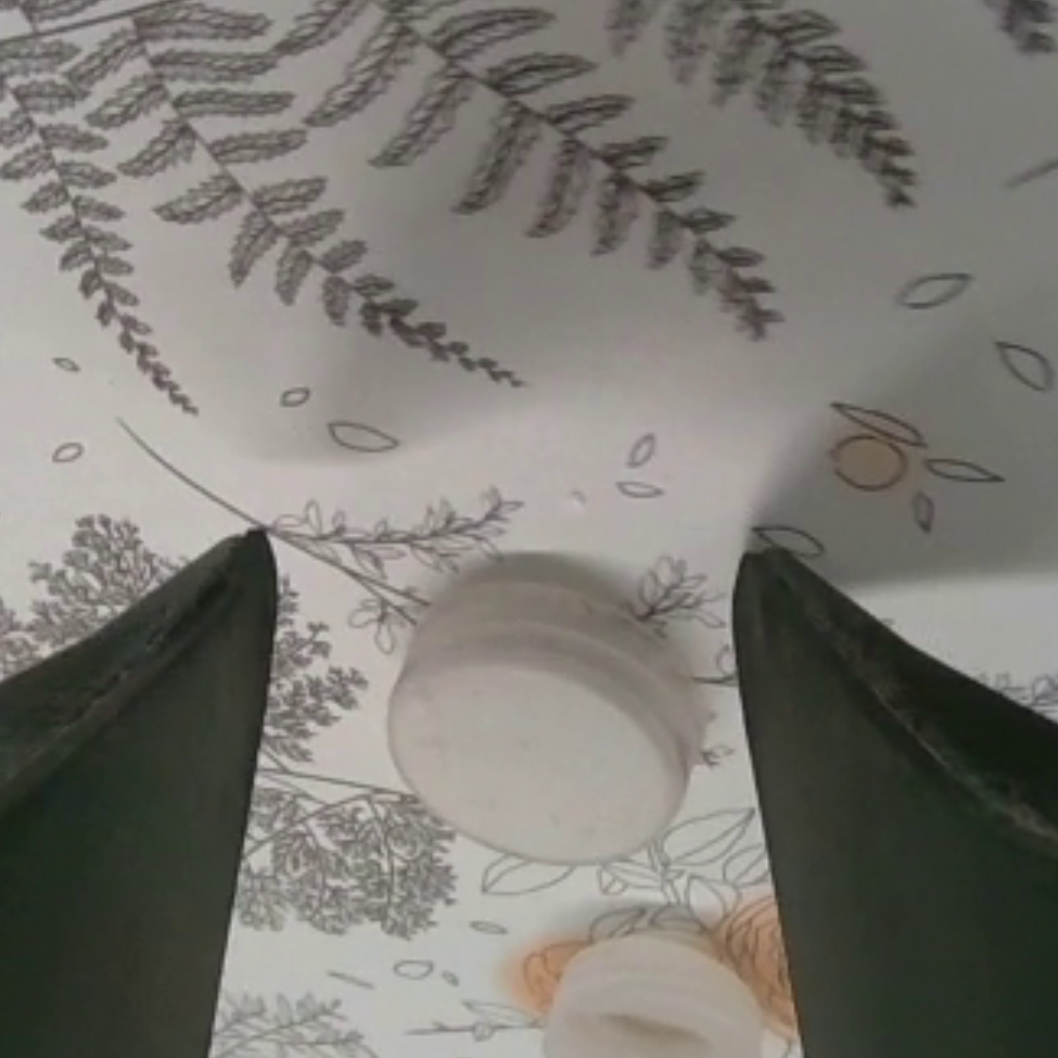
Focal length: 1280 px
the white bottle cap grip opening ... 1.6 inches
depth of the white bottle cap ... 6.4 inches
